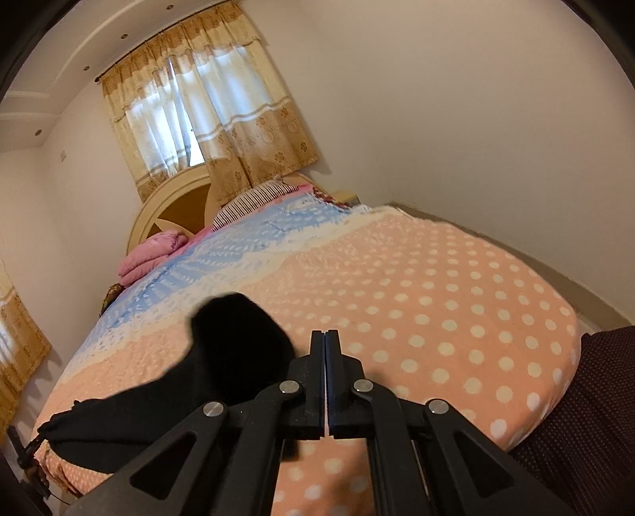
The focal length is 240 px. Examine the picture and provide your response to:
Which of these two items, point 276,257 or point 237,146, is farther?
point 237,146

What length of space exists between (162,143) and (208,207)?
74.3 cm

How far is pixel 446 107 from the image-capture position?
0.819 m

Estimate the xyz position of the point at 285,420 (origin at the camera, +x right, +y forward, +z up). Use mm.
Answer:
(-11, 64, -45)

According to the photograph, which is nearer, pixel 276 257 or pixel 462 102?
pixel 276 257

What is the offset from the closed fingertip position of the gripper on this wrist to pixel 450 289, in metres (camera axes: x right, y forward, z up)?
(0.100, 0.040, 0.024)

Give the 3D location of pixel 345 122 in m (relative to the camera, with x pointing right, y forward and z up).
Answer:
(0.207, 1.759, 1.269)

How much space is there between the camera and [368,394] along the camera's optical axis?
7.3cm

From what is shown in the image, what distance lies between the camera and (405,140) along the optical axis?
1.320 meters

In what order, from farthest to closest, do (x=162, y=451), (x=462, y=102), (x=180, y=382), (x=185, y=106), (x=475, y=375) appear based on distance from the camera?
(x=185, y=106) > (x=462, y=102) > (x=180, y=382) > (x=475, y=375) > (x=162, y=451)

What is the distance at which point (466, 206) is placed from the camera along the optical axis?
115.8 cm

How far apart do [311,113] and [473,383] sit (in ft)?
6.896

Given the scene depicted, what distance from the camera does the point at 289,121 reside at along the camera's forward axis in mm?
1668

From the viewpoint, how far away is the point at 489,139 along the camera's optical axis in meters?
0.706

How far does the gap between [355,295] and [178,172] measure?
6.676ft

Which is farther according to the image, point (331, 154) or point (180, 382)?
point (331, 154)

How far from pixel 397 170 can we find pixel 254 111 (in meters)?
1.221

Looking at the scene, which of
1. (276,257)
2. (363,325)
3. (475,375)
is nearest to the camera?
(475,375)

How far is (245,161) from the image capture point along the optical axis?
5.515 ft

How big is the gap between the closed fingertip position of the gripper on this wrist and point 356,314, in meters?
0.072

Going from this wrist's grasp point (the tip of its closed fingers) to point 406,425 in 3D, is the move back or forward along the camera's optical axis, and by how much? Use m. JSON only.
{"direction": "back", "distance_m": 0.072}

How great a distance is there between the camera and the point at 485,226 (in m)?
1.086

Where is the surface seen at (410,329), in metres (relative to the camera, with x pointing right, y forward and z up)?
(0.061, 0.155, -0.038)

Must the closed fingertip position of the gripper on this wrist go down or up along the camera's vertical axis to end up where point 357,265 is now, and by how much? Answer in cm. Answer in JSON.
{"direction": "up", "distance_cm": 4.5}

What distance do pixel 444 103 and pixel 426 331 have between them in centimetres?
116.8

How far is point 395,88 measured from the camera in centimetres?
104.8

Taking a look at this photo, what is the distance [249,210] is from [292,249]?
3.822 feet
